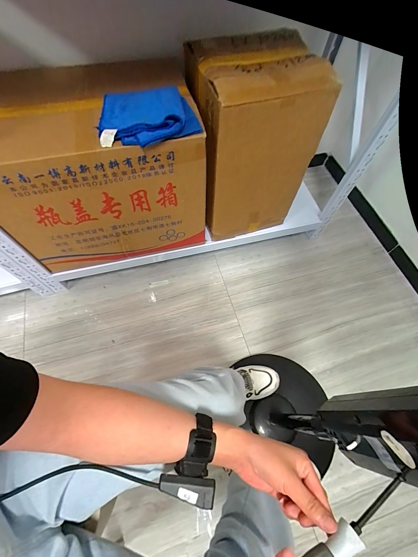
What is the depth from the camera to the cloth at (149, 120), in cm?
57.4
